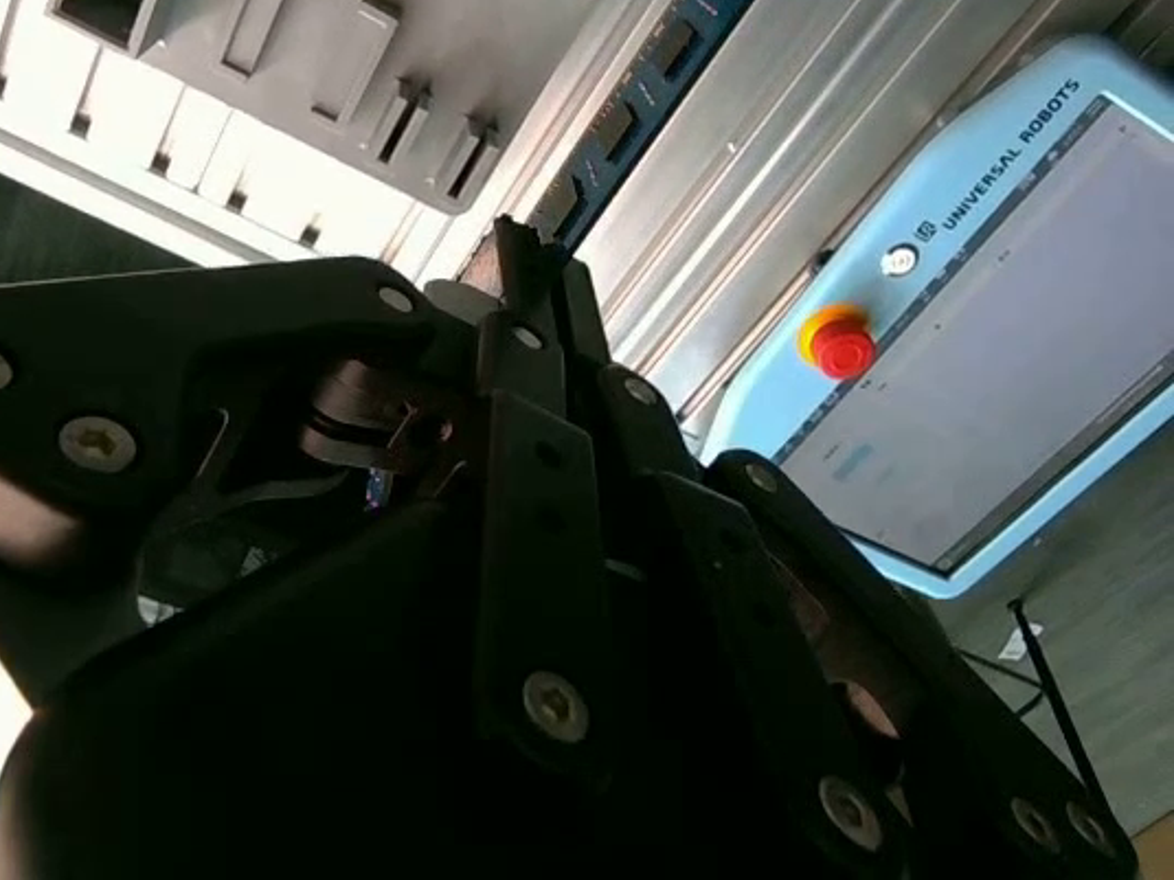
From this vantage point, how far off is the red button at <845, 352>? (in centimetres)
42.6 cm
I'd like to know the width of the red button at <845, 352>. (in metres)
0.027 m
